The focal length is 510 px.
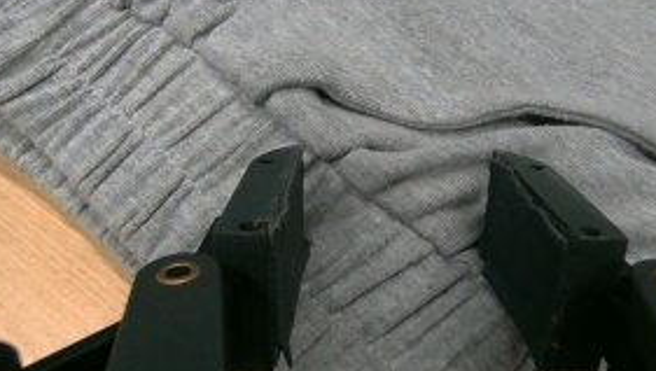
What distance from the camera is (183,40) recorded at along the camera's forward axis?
5.18 inches

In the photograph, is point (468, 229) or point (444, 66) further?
point (444, 66)

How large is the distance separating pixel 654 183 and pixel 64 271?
139 mm

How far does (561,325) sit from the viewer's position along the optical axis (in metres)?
0.070

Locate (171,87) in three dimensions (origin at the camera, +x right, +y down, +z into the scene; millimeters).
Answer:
(-37, -23, 121)

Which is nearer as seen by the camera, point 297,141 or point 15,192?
point 297,141

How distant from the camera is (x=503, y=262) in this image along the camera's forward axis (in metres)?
0.088

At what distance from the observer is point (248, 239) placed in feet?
0.230

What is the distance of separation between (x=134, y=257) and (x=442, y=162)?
0.211 ft

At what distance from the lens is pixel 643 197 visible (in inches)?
3.95

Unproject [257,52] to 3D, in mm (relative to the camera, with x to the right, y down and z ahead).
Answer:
(-17, -32, 123)

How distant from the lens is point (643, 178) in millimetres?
102

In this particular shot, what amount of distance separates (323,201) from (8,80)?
82 mm

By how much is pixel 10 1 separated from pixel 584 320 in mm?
158

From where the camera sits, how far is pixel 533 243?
7.6 centimetres

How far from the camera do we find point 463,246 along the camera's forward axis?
9.7cm

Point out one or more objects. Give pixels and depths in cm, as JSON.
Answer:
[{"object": "waistband", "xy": [71, 94], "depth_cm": 12.1}, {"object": "pocket slit", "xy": [561, 124], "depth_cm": 11.4}]
